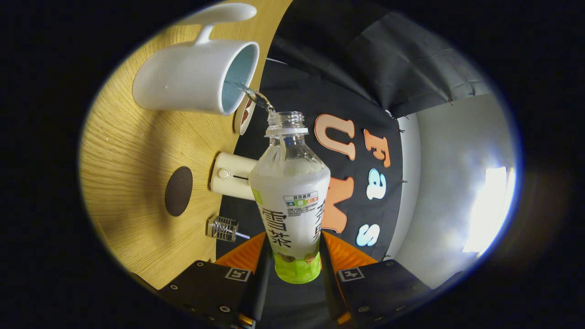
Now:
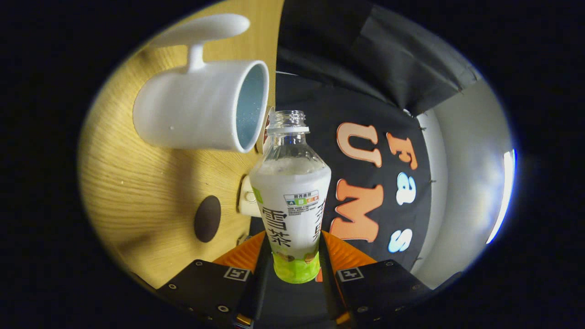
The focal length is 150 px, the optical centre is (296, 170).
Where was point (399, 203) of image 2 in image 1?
[369, 197]
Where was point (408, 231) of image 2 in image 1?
[376, 226]
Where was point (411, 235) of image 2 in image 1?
[379, 231]
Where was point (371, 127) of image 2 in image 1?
[350, 121]
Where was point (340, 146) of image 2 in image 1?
[317, 135]
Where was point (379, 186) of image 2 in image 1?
[350, 179]
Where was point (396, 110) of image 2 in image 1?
[377, 109]
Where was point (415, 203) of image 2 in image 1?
[384, 200]
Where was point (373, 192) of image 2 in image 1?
[343, 184]
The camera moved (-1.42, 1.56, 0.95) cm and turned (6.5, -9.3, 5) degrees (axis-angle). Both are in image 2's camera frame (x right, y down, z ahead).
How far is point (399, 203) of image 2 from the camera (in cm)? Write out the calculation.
In image 1: (369, 197)
Lens distortion: too large to triangulate
Depth ~ 64.1 cm
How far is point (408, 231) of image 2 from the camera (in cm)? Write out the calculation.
In image 1: (376, 226)
Lens distortion: too large to triangulate
Depth ~ 62.7 cm
